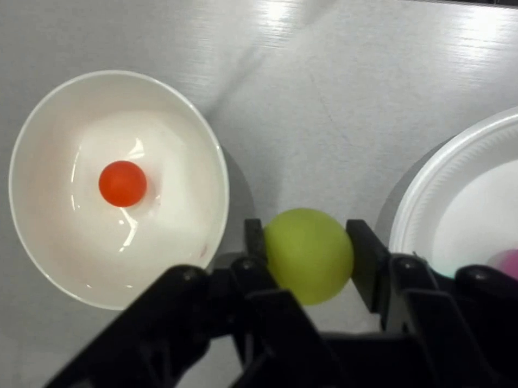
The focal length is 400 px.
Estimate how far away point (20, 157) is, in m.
0.309
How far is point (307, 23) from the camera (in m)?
0.322
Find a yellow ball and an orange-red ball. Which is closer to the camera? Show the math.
Yellow ball: pixel (309, 258), depth ≈ 15.2 cm
Orange-red ball: pixel (123, 183), depth ≈ 32.8 cm
Compare the depths: 15.2 < 32.8
Closer: yellow ball
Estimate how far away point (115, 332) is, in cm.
9.6
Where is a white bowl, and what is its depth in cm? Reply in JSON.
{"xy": [188, 160], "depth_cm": 34.1}
